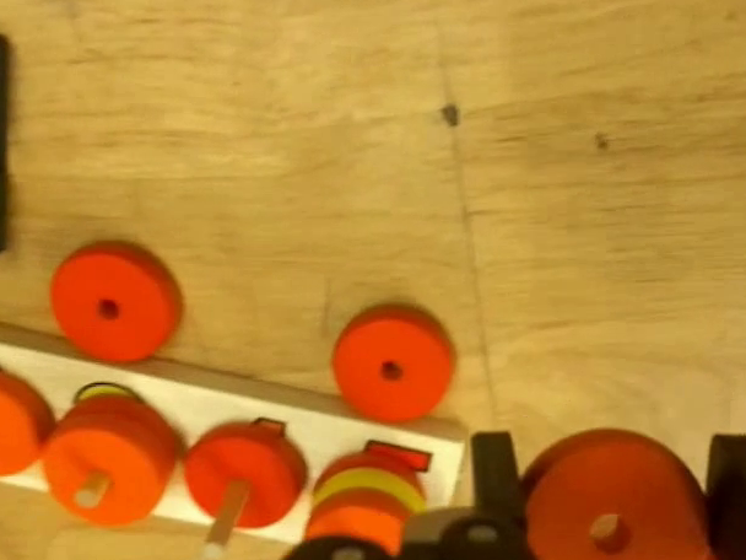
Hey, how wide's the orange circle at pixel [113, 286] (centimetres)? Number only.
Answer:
3.6
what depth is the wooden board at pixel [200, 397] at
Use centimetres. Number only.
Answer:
28.1
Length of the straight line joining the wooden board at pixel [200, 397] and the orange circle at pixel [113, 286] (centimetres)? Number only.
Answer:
4.2
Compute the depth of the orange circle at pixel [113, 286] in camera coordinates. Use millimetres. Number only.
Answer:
267
